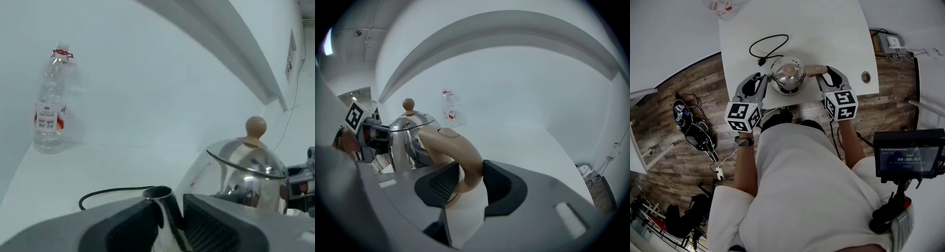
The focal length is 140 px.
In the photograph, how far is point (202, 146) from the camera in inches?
33.78

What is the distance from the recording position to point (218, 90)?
75.7cm

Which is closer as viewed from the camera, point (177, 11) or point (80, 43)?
point (80, 43)

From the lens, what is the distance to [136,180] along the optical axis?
43.5 cm

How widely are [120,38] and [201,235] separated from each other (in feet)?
1.820

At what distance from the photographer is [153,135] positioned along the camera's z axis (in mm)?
643

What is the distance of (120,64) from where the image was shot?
18.56 inches

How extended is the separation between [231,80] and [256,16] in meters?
0.417

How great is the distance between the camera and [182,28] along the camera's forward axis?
528 mm

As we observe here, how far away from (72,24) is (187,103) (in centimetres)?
57.5

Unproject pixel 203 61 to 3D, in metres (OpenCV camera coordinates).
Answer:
(0.229, -0.331, 0.637)

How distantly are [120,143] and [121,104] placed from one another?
0.166m

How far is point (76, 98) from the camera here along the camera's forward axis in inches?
17.23

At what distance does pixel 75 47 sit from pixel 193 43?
0.493 metres

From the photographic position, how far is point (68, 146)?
1.471ft

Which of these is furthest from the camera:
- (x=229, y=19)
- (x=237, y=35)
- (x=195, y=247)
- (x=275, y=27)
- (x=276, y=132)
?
(x=276, y=132)

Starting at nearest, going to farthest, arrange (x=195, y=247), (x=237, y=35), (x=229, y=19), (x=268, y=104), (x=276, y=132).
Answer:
(x=195, y=247) → (x=229, y=19) → (x=237, y=35) → (x=268, y=104) → (x=276, y=132)

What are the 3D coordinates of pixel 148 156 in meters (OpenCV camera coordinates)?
(-0.041, 0.134, 0.587)

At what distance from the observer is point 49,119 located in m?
0.358

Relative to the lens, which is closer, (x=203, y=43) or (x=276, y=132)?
(x=203, y=43)

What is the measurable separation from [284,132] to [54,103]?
2296mm

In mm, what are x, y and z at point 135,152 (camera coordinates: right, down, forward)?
(-95, 114, 586)
